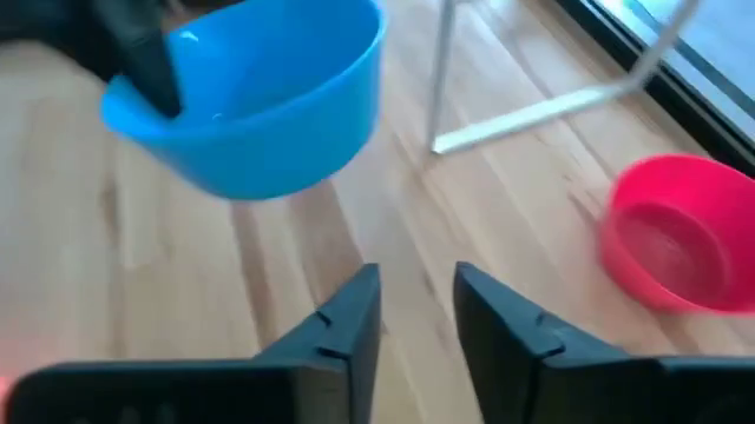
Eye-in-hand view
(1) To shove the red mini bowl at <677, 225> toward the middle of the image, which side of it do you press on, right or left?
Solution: right
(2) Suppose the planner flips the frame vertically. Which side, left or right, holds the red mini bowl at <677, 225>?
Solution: right
